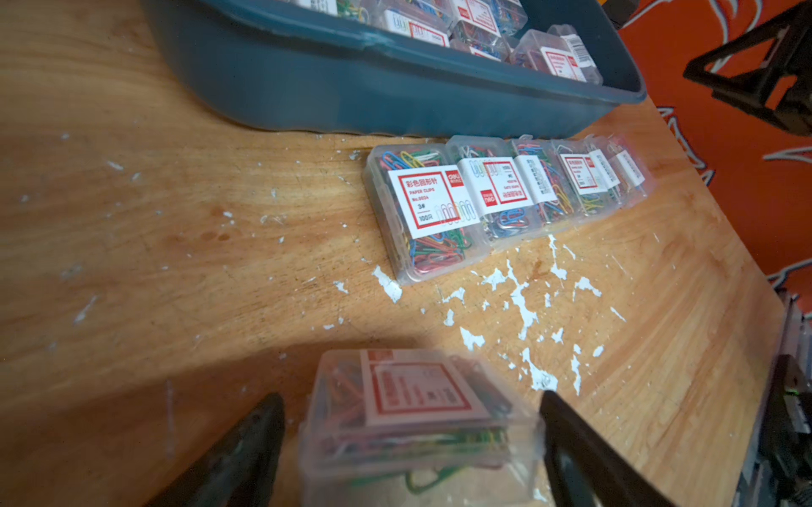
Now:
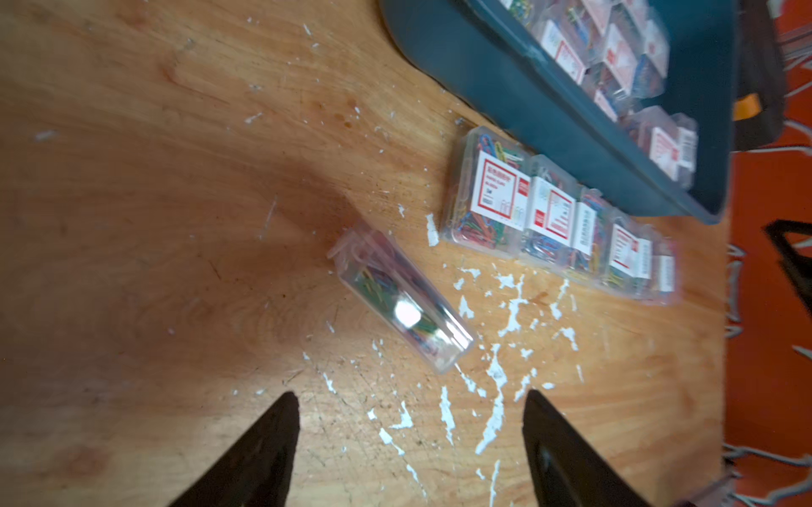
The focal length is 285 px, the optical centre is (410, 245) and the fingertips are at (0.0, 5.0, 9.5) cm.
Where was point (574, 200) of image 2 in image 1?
[511, 158]
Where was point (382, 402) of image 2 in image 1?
out of view
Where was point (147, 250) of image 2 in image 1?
out of view
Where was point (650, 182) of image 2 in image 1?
[566, 97]
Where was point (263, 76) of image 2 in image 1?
[78, 251]
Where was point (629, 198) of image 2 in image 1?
[558, 124]
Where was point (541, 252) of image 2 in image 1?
[510, 227]
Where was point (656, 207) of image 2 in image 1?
[585, 115]
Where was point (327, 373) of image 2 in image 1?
out of view
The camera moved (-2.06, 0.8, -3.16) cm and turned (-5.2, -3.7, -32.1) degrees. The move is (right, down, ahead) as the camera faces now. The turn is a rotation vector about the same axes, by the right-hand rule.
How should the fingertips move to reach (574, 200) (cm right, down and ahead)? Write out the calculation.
In image 1: (511, 158)
Lens distortion: small
With the camera's turn undone = (511, 158) rotated by (5.2, 3.7, 32.1) degrees = (574, 204)
Shift in y = 204 − 200 = 4 px, too small to triangulate
Estimated depth ≈ 21.2 cm
Right of the camera ≈ 12.2 cm
Down from the camera ≈ -3.1 cm
From the fingertips = (right, down, depth) − fingertips = (12.2, -3.1, 21.2) − (0.0, 5.0, 9.5) = (12.2, -8.1, 11.7) cm
Between the fingers? no
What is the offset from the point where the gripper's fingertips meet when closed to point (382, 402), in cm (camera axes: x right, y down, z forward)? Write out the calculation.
In image 1: out of view, so can't triangulate
Estimated depth ≈ 15.9 cm
Right of the camera ≈ -1.6 cm
Down from the camera ≈ 8.3 cm
From the fingertips = (right, down, depth) − fingertips = (-1.6, 8.3, 15.9) − (0.0, 5.0, 9.5) = (-1.6, 3.3, 6.4) cm
Between the fingers? no
